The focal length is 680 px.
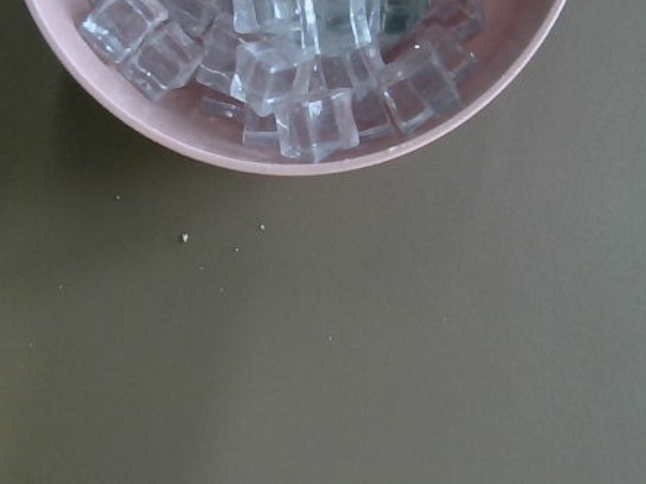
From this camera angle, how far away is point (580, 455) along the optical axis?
1.053 ft

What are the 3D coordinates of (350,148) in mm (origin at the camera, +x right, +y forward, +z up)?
(10, 246, 34)

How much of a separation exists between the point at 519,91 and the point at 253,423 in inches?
7.83

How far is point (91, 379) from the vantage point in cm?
31.9

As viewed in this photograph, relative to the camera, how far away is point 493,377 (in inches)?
12.61

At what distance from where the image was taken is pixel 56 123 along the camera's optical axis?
0.32m

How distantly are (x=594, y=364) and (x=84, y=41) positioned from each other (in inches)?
10.28

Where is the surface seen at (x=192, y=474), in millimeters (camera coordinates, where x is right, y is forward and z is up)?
(-62, 321, -109)

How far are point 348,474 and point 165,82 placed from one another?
195 millimetres

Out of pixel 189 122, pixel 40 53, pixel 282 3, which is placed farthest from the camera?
pixel 40 53

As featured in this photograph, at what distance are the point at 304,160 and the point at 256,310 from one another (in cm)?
10.5

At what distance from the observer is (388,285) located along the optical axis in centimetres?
31.9

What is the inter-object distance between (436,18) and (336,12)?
5.9 cm

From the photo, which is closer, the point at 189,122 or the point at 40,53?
the point at 189,122

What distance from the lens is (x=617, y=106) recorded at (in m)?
0.32

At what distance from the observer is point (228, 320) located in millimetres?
319

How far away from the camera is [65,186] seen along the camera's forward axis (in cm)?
31.7

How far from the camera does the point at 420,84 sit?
0.25m

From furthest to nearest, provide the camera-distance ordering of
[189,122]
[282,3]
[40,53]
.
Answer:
[40,53] > [189,122] > [282,3]

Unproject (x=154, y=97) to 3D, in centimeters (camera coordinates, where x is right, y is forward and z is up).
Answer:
(-6.6, 25.8, 5.6)

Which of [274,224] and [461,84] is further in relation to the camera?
[274,224]

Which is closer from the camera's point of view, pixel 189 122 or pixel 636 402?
pixel 189 122

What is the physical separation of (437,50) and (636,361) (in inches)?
6.97
